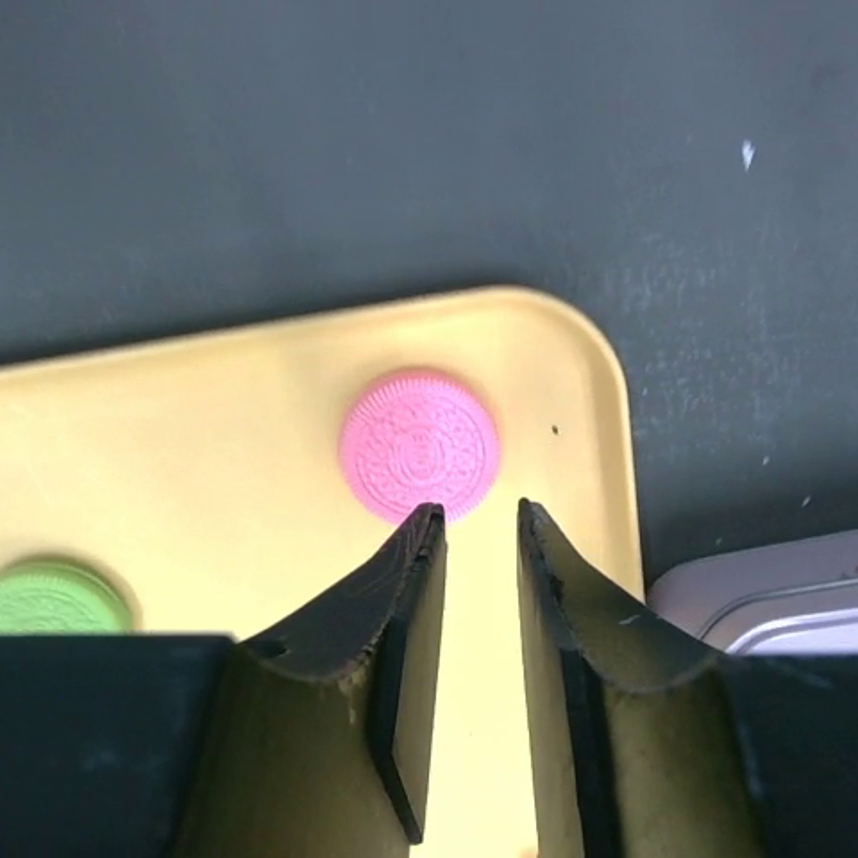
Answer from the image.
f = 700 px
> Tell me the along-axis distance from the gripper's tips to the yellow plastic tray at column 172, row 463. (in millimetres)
The yellow plastic tray at column 172, row 463 is 33 millimetres ahead.
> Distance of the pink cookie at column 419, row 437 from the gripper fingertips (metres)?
0.046 metres in a straight line.
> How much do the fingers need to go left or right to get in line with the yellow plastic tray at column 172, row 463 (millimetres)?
It comes to 84 millimetres to the left.
